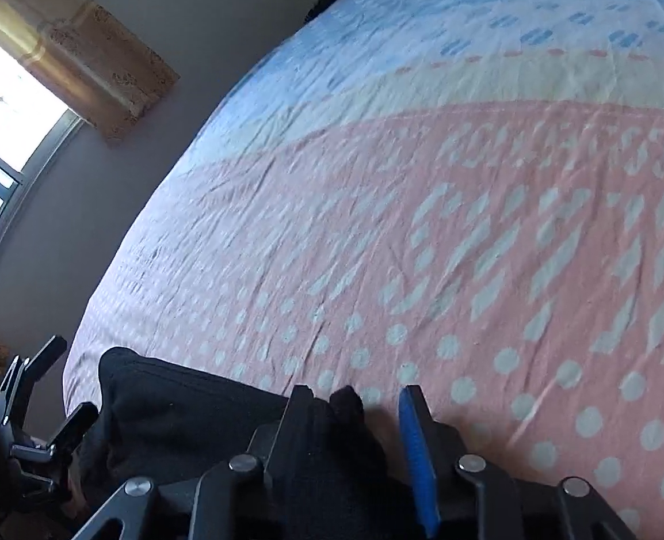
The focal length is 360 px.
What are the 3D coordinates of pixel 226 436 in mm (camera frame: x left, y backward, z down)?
(55, -160, 83)

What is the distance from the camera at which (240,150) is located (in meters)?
0.386

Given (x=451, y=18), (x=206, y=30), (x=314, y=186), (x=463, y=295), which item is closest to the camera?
(x=463, y=295)

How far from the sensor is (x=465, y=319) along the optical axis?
0.414 ft

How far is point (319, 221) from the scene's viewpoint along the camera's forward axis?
0.215m

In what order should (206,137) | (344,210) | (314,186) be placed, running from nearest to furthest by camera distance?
(344,210) < (314,186) < (206,137)

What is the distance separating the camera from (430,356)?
0.416 ft

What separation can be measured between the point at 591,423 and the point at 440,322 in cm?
7.0

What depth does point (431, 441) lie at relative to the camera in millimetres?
81

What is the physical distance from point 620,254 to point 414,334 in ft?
0.292

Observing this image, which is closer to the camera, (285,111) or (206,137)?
(285,111)

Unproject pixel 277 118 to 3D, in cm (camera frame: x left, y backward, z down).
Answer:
(6.3, -37.6, -17.4)

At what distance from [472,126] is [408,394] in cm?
15.6

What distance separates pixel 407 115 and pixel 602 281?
0.173 metres

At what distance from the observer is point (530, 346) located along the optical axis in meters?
0.105

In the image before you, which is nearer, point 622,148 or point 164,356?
point 622,148

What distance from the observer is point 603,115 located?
13.2 centimetres

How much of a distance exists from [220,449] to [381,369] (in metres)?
0.095

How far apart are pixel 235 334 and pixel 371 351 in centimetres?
9.7

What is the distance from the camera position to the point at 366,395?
0.134 metres

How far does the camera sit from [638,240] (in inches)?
3.78

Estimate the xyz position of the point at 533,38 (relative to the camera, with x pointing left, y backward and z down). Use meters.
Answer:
(-0.150, -0.199, -0.186)

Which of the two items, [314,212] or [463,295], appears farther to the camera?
[314,212]
